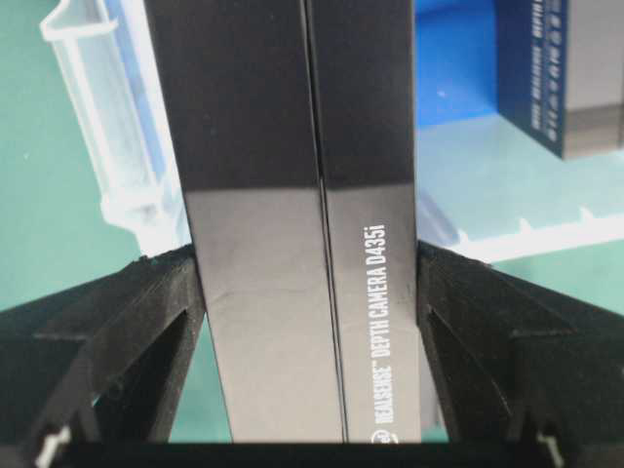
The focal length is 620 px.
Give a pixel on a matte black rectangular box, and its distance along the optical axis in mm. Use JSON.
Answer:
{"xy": [303, 224], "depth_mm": 147}

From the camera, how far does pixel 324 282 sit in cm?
15.3

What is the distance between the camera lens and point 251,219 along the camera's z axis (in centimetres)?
14.6

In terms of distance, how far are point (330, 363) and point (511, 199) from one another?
192mm

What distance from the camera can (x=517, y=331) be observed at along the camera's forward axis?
99 mm

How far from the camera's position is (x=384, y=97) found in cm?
13.5

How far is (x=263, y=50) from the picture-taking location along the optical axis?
0.131 m

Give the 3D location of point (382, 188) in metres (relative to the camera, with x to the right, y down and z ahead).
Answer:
(0.018, -0.009, 0.144)

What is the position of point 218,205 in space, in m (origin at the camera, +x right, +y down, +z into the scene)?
(-0.020, -0.006, 0.145)

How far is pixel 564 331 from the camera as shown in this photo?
9.5cm

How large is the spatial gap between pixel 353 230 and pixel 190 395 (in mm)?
402

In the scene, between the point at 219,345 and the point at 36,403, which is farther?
the point at 219,345

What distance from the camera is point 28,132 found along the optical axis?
0.394 meters

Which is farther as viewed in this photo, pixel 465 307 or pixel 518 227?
pixel 518 227

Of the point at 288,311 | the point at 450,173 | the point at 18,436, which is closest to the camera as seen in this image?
the point at 18,436

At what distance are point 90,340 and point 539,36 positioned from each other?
0.291 metres

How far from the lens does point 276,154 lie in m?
0.140

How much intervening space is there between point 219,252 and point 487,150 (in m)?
0.256
